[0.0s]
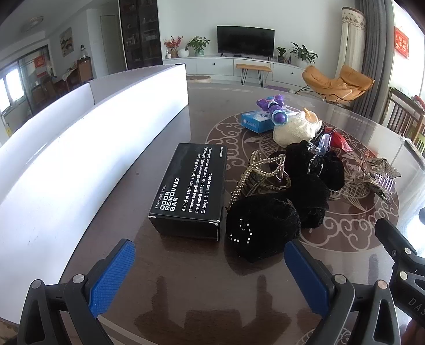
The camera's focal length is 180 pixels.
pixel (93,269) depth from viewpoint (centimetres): 7
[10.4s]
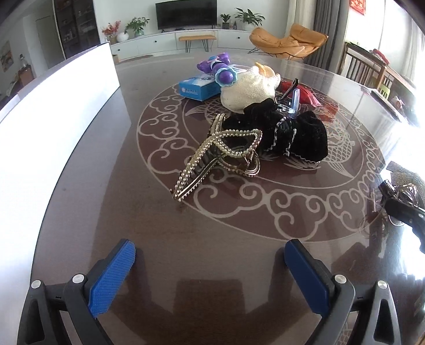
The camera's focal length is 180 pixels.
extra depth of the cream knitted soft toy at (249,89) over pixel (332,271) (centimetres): 9
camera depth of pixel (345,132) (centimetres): 21
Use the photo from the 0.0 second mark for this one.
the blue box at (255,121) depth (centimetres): 28
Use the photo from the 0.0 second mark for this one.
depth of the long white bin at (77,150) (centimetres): 14
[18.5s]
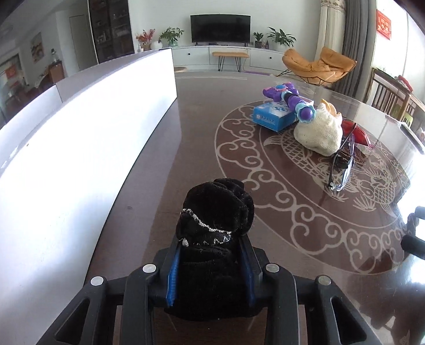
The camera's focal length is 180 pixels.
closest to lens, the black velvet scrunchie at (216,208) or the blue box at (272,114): black velvet scrunchie
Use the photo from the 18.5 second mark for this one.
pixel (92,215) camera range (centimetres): 12
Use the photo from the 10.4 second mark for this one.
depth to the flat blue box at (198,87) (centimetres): 21
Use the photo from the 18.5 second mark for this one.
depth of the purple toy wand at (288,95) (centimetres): 22
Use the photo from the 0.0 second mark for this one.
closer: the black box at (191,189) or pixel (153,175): black box at (191,189)
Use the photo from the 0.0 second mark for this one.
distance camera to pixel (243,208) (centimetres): 14
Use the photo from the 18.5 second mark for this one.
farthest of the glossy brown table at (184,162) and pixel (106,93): glossy brown table at (184,162)
